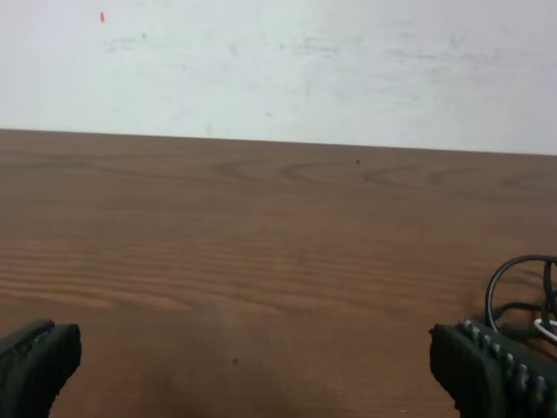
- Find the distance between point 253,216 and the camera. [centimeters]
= 43.4
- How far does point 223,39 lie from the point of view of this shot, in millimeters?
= 528
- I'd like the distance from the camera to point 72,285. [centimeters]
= 32.4
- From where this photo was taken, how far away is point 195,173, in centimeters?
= 50.7
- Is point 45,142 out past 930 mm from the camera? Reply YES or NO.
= NO
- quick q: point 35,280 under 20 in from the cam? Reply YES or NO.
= YES
